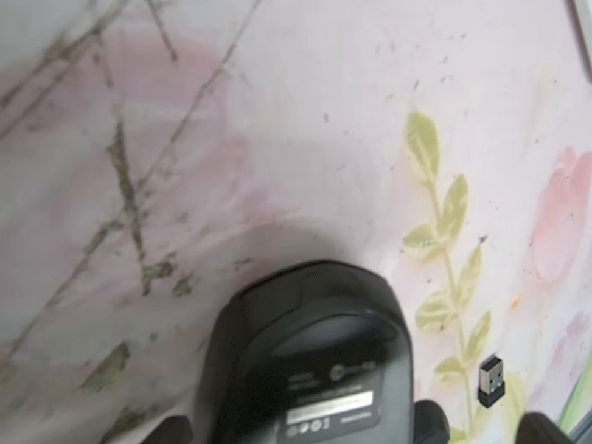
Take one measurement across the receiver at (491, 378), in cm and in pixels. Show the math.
Actual size: about 2.3 cm
Edge pixels: (491, 355), (491, 406)
Size in pixels = 406 - 355 = 51 px
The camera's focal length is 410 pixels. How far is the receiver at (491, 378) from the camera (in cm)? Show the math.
Distance = focal length * actual size / size in pixels = 410 * 2.3 / 51 = 18.5 cm
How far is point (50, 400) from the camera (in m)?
0.089
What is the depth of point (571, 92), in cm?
18.6
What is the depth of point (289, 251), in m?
0.117
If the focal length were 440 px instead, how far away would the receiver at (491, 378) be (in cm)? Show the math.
Distance = focal length * actual size / size in pixels = 440 * 2.3 / 51 = 19.8 cm
